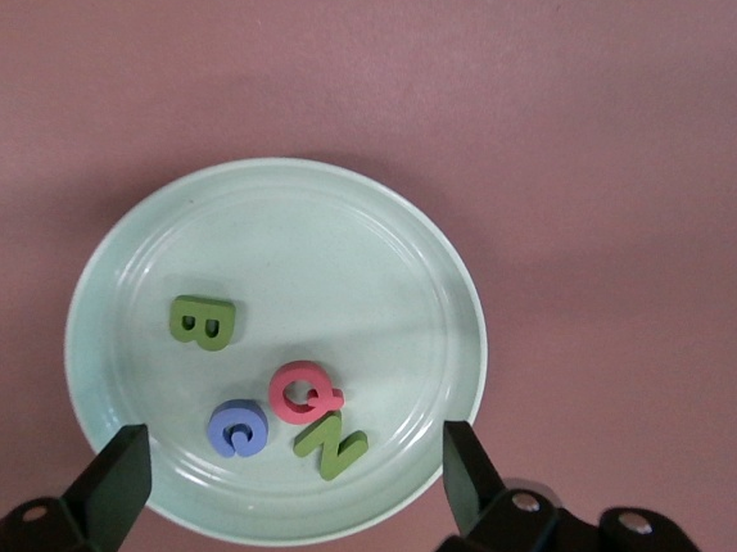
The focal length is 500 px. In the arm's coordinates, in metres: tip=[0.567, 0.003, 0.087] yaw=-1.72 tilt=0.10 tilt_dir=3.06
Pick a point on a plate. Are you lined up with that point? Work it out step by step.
Plate: pixel (339, 276)
Spot straight below the gripper: (304, 328)
Offset right in the picture ~ 0.018 m
Offset up in the picture ~ 0.027 m
Picture right, in the arm's axes = (cos(yaw), sin(yaw)) = (cos(-1.72), sin(-1.72)) = (-0.149, -0.989)
Picture up, in the arm's axes = (-sin(yaw), cos(yaw)) = (0.989, -0.149)
Move = offset right * picture right + offset up * picture up = 0.018 * (-0.149, -0.989) + 0.027 * (0.989, -0.149) = (0.024, -0.022) m
Target = tip + move = (0.567, 0.003) + (0.024, -0.022) = (0.591, -0.019) m
Distance to move = sqrt(0.024**2 + (-0.022)**2) = 0.033 m
Lined up (within 0.02 m)? 0.033 >= 0.02, so no
